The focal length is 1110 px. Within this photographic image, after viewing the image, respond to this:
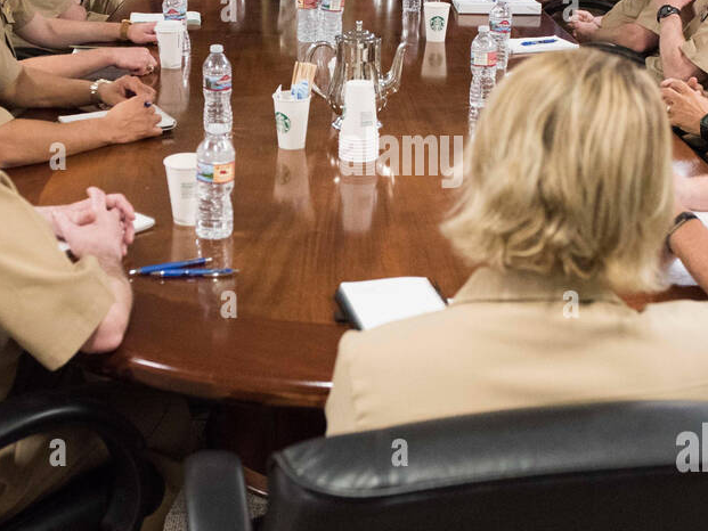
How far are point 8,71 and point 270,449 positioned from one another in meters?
1.20

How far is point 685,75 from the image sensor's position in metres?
3.18

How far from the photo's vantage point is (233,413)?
2086 mm

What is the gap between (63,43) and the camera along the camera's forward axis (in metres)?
3.45

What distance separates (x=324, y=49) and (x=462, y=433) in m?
1.83

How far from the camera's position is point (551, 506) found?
34.4 inches

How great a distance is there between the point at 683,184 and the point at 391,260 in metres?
0.67

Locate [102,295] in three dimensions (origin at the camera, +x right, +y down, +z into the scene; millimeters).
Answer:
(-333, 39, 1494)

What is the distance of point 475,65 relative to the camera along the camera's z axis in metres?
2.59

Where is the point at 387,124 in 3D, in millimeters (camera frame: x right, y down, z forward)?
(75, -320, 2516)

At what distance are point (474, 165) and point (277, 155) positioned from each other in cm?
117

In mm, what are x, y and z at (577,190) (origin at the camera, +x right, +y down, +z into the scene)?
(213, -71, 1050)

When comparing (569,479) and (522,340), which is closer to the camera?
(569,479)

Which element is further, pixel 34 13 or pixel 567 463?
pixel 34 13

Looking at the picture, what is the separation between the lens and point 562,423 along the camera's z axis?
2.88 ft

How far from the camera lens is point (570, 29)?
3.94 m

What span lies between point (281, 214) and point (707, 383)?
1002 millimetres

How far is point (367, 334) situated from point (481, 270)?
0.44 feet

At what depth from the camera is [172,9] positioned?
2932 mm

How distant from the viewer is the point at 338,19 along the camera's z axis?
355cm

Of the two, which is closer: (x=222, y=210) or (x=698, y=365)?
(x=698, y=365)

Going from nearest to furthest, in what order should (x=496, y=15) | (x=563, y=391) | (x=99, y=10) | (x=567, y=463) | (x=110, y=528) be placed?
1. (x=567, y=463)
2. (x=563, y=391)
3. (x=110, y=528)
4. (x=496, y=15)
5. (x=99, y=10)

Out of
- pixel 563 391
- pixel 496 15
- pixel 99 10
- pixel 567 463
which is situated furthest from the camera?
pixel 99 10
